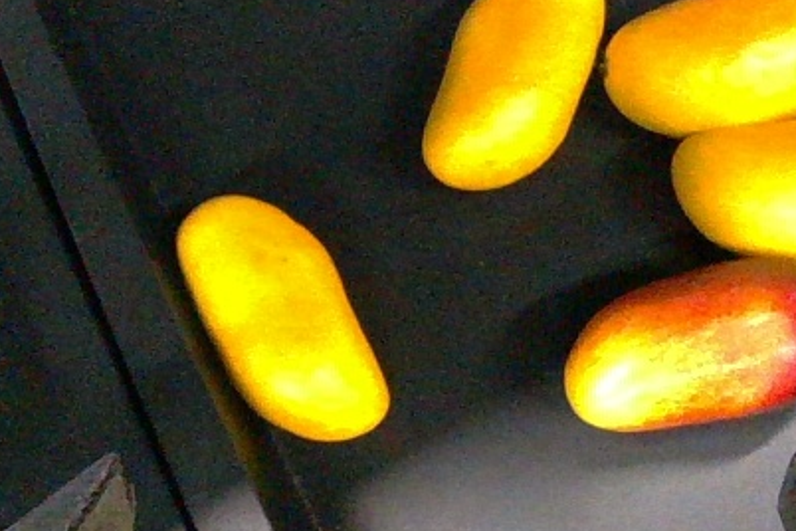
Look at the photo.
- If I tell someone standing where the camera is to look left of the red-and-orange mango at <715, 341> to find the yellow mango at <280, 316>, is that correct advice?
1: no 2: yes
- 2
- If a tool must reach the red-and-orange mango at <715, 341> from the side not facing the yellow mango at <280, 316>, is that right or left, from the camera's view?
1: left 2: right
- 2
